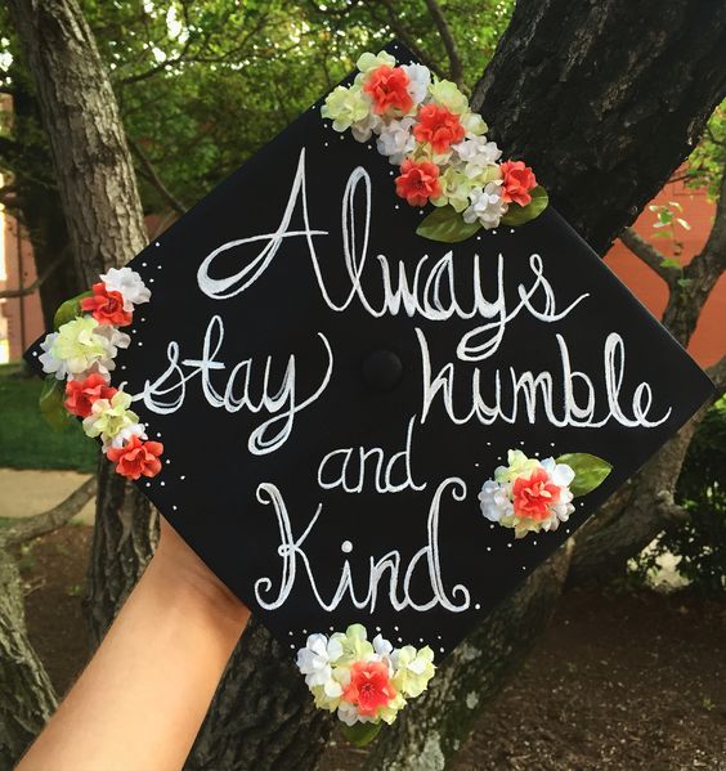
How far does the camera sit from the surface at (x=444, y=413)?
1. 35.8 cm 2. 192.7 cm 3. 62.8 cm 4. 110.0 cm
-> 3. 62.8 cm
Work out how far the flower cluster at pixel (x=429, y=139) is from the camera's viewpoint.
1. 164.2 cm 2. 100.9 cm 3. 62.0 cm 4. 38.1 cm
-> 3. 62.0 cm
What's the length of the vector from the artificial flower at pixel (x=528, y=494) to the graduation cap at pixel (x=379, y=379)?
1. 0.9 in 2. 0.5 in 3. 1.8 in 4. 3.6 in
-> 4. 3.6 in
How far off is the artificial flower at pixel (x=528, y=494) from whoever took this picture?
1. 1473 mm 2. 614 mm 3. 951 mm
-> 2. 614 mm
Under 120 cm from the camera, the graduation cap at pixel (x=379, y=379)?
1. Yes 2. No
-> 1. Yes
